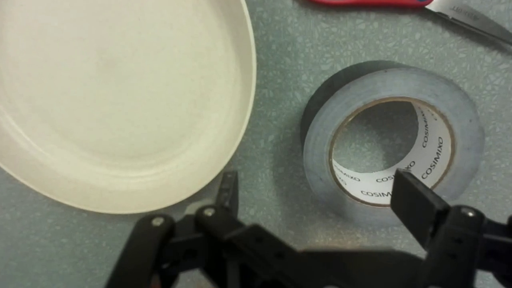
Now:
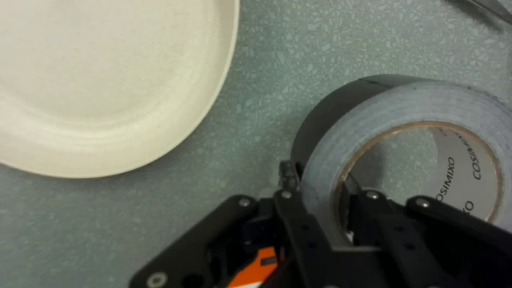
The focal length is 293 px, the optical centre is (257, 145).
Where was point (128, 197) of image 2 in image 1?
hidden
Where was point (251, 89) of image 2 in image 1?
[273, 126]
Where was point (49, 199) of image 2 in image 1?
[102, 229]
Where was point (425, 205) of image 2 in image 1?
on the gripper
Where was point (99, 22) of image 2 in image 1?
[138, 79]
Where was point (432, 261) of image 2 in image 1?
on the gripper
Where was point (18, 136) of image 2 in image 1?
[75, 178]
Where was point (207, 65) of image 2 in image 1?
[231, 109]
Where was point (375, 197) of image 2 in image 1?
on the gripper
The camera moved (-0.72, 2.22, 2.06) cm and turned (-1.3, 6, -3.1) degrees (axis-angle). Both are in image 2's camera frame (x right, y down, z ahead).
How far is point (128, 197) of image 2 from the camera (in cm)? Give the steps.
Match in image 1: hidden, so can't triangulate
Depth by eye ≈ 27.5 cm
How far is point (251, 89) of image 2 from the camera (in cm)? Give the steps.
Match in image 1: (273, 126)
Lens distortion: small
Corrected for the turn = (273, 126) rotated by (1.3, -6, 3.1) degrees = (243, 119)
Disparity in y = 119 - 89 = 30 px
Pixels from centre = 119 - 145 = -26 px
Depth = (focal length · move down - pixels from centre · move ahead) / disparity = (293 · 2.22 - (-26) · 2.06) / 30 = (650.46 - (-53.56)) / 30 = 704.02 / 30 = 23.5 cm
